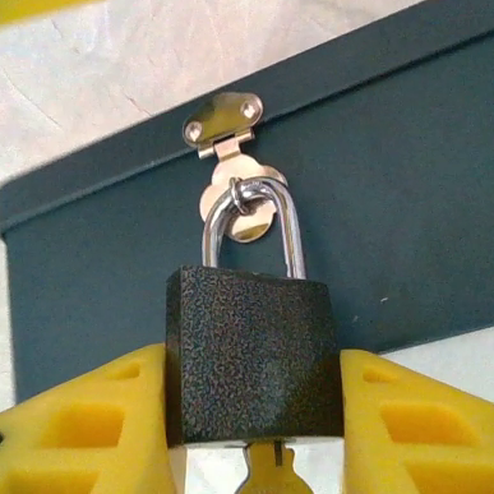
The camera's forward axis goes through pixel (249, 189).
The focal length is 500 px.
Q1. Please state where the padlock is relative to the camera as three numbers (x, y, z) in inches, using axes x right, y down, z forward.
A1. (0.0, 0.9, 3.2)

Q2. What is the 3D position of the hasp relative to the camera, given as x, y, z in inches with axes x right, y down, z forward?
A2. (-0.3, -0.6, 5.0)

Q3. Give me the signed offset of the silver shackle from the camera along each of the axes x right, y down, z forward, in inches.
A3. (0.4, 0.3, 4.3)

